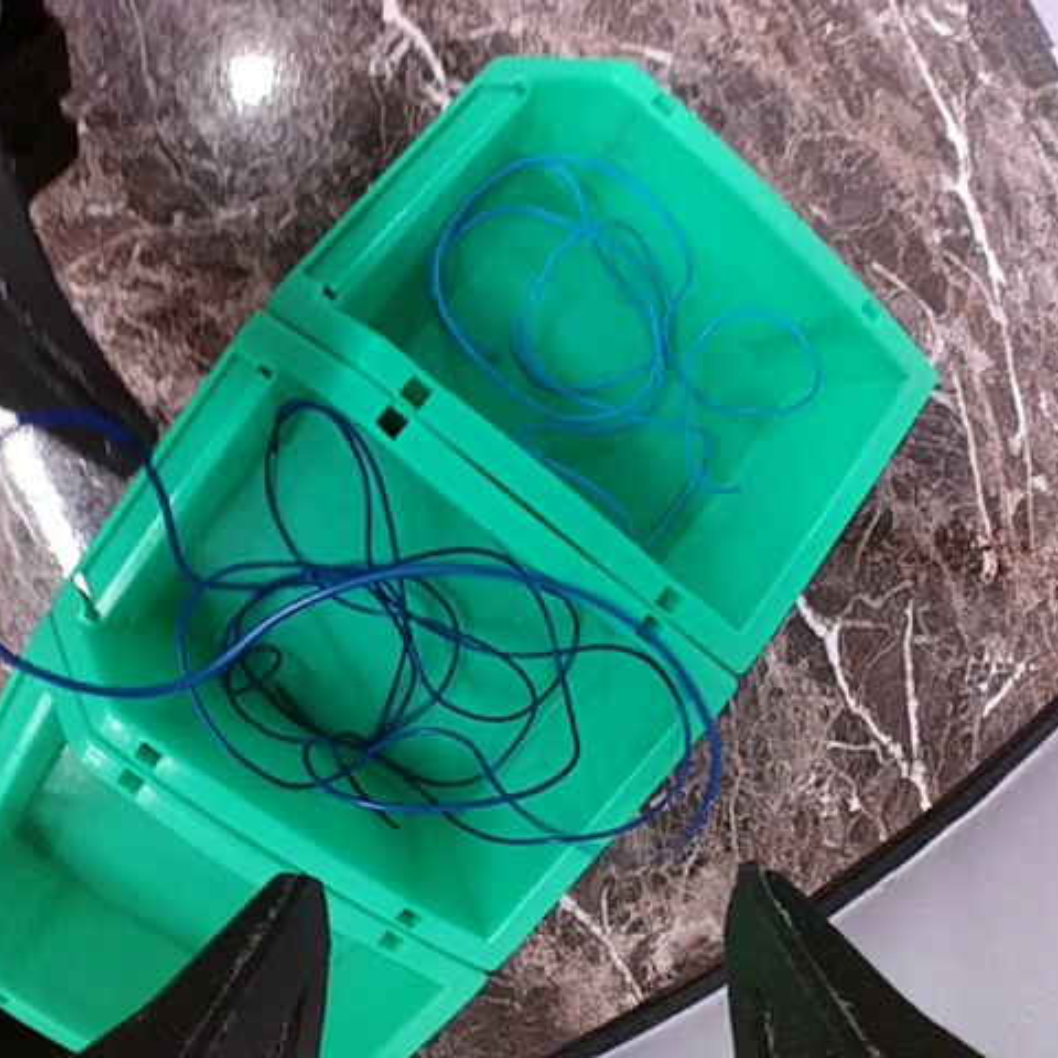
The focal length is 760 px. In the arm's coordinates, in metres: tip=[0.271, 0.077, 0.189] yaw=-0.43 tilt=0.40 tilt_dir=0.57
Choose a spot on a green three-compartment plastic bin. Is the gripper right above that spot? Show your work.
Green three-compartment plastic bin: pixel (164, 776)
Where the gripper would land: (420, 624)
Gap right in the picture ≈ -0.078 m
Gap up in the picture ≈ -0.024 m
Picture right, in the arm's axes = (cos(yaw), sin(yaw)) = (cos(-0.43), sin(-0.43)) = (0.909, -0.417)
Picture up, in the arm's axes = (-sin(yaw), cos(yaw)) = (0.417, 0.909)
Move = gap right × picture right + gap up × picture up = -0.078 × (0.909, -0.417) + (-0.024) × (0.417, 0.909) = (-0.081, 0.011) m
Goal = tip + move = (0.271, 0.077) + (-0.081, 0.011) = (0.190, 0.088) m
Distance to move = √((-0.081)² + 0.011²) = 0.082 m
Lined up (within 0.02 m)? 0.082 ≥ 0.02, so no
